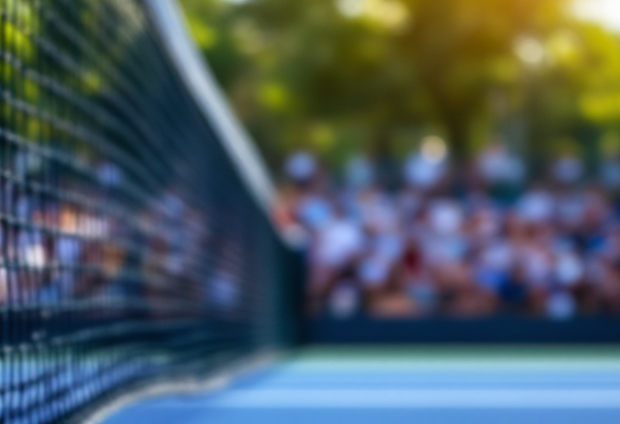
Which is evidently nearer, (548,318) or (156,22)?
(156,22)

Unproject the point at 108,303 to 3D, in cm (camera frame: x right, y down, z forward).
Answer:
(-69, 32, 483)

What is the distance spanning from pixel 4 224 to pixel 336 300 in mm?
10455

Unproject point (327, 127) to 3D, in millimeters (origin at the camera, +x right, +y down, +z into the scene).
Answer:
(416, -1987, 33201)

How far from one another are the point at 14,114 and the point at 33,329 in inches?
22.6

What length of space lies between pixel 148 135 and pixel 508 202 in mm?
9095

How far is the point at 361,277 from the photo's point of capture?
13.7 m

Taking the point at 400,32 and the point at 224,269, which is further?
the point at 400,32

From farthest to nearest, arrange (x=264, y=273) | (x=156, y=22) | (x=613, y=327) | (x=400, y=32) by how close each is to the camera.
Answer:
(x=400, y=32)
(x=613, y=327)
(x=264, y=273)
(x=156, y=22)

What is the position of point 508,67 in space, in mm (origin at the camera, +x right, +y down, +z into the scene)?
(4146, -3038, 29991)

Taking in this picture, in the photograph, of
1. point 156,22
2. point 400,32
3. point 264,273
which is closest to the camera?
point 156,22

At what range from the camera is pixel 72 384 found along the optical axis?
4.37m

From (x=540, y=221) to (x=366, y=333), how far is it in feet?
7.98

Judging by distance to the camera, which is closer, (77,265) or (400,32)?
(77,265)

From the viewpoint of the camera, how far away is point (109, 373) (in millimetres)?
5017

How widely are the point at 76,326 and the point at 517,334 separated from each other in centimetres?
822

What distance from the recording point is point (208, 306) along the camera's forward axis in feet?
26.5

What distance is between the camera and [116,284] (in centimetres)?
590

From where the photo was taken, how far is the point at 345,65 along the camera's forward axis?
30.0m

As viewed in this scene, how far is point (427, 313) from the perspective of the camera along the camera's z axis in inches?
531

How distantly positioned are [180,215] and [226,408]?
2.07 meters

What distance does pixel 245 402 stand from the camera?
224 inches

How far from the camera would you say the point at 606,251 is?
1378cm
